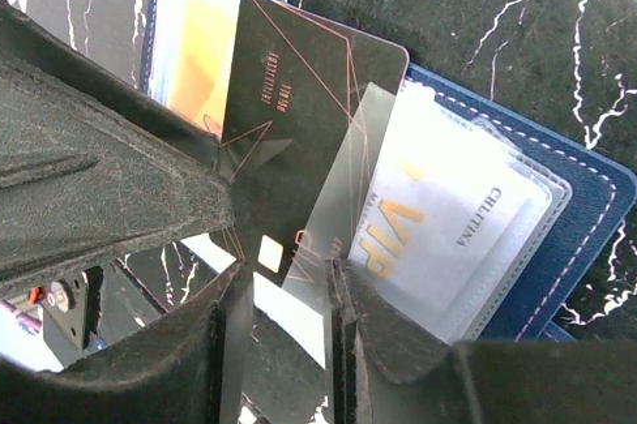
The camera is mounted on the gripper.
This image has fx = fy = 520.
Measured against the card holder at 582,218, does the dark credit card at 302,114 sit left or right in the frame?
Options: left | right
left
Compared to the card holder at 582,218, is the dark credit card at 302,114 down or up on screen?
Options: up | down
up
